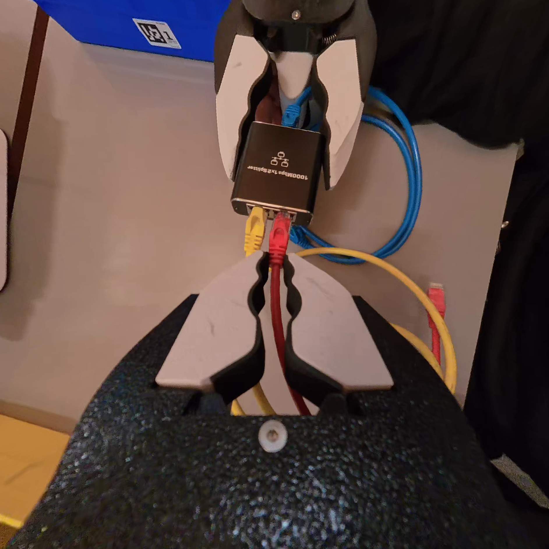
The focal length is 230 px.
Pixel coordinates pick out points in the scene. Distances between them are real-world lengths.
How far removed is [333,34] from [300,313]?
19.0cm

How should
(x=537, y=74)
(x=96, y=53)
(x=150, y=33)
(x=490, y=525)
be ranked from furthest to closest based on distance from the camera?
(x=96, y=53) → (x=150, y=33) → (x=537, y=74) → (x=490, y=525)

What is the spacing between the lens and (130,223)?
0.292 meters

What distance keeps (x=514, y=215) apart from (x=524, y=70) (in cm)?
15.4

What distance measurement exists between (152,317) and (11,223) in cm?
23.1

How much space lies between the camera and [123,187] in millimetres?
293

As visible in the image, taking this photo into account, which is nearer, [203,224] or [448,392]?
[448,392]

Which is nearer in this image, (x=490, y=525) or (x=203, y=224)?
(x=490, y=525)

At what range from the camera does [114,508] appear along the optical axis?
0.131 ft

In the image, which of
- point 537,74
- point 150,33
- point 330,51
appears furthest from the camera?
point 150,33

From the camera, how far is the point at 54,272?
301 mm

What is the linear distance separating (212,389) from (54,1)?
0.418 meters

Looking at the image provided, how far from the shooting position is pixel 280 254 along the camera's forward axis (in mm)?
134

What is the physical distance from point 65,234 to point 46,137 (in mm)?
130

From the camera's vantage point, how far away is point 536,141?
237 mm

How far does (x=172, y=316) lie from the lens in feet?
0.274

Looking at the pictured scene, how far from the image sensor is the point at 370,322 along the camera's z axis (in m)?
0.081

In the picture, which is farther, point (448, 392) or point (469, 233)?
point (469, 233)

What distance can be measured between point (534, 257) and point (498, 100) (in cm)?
16.4

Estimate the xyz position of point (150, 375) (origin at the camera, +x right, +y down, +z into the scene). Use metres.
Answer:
(-0.034, 0.028, 0.065)

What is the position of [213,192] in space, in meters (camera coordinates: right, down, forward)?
(-0.073, -0.098, 0.281)

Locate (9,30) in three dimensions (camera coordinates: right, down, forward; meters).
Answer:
(-0.351, -0.324, 0.312)

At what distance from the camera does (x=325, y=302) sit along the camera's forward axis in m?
0.090
